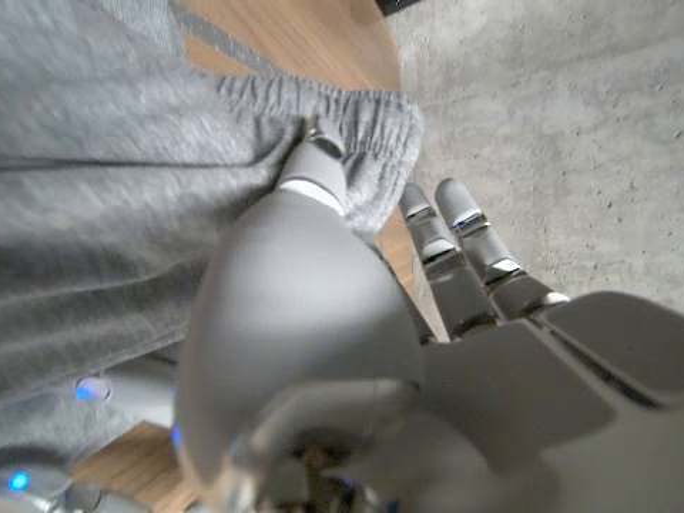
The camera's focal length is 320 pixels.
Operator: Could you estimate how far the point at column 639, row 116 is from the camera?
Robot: 603 millimeters
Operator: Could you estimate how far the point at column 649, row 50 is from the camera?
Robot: 589 millimeters
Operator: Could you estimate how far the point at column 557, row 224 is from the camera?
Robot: 671 millimeters
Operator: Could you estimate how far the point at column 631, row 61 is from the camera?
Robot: 599 millimeters
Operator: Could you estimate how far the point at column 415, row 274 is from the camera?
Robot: 799 millimeters
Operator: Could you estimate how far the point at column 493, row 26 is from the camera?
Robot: 676 millimeters
